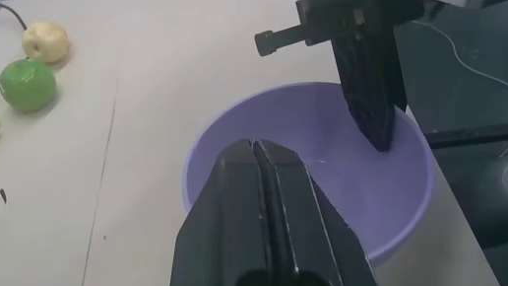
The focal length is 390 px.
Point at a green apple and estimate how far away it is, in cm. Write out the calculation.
Position in the image: (26, 81)
Endpoints: (27, 59), (27, 111)
Size in pixels = 111 - 59 = 52 px
Actual size: about 6.9 cm
Distance from the camera = focal length * actual size / size in pixels = 390 * 6.9 / 52 = 51.8 cm
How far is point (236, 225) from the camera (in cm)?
6.2
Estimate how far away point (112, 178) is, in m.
0.433
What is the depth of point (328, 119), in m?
0.255
